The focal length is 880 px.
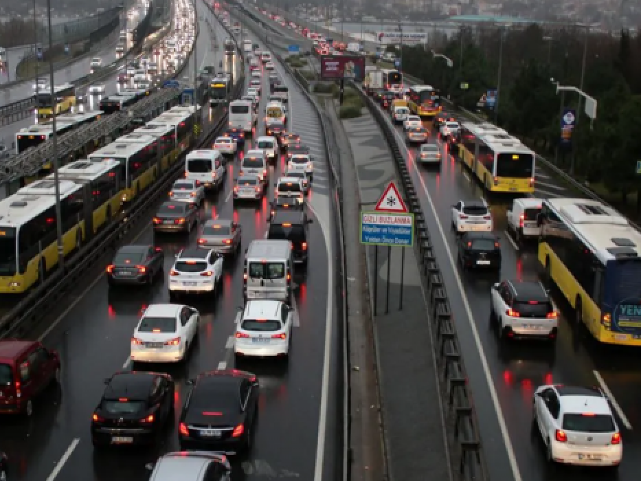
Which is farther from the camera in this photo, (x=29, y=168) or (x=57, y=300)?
(x=29, y=168)

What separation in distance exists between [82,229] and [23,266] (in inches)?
271

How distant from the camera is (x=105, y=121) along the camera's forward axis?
54316 millimetres

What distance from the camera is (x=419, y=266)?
3192 cm

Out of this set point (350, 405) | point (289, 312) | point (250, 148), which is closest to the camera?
point (350, 405)

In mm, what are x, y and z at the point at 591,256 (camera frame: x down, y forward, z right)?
(449, 24881, 7540)

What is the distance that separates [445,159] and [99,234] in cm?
2966

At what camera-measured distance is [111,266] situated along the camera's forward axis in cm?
2844

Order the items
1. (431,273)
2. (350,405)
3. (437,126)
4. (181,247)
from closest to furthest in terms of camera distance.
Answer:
(350,405), (431,273), (181,247), (437,126)

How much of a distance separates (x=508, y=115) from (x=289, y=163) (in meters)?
25.7

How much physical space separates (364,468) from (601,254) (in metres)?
10.5

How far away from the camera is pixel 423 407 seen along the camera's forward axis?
20.0 m

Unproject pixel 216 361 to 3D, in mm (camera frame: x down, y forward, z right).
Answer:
(3079, 22422, -2649)

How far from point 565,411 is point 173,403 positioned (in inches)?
314

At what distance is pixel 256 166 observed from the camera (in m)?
47.1

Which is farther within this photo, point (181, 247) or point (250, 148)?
point (250, 148)

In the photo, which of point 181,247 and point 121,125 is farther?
point 121,125

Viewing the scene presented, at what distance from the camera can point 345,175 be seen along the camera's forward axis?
5142 cm

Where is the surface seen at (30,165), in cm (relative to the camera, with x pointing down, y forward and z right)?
(-318, 3682, -1226)

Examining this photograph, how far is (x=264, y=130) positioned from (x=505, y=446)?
54.8 meters

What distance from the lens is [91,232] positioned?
1376 inches

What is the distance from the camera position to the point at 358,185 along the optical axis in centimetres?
4669

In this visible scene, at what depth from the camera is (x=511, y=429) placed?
63.1 ft
